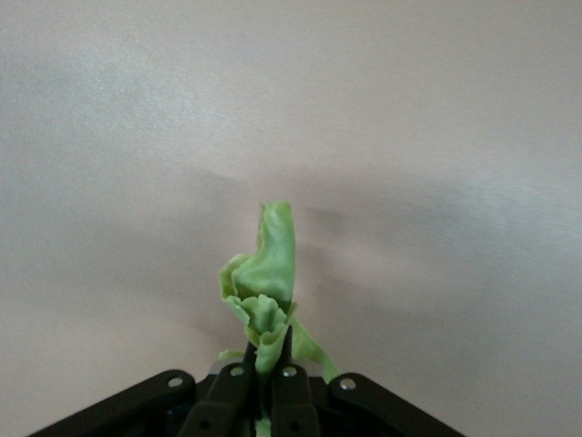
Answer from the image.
Need depth of the spot at [362, 196] from the camera.
20.2 centimeters

Range to the spot at [513, 91]?
19.1 centimeters

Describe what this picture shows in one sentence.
A black two-fingered gripper holds a crinkled, pale green leaf that looks like lettuce in front of a smooth, slightly shiny grey surface.

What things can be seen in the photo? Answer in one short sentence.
A black gripper, a piece of light green leafy vegetable that looks like lettuce, and a plain greyish surface.

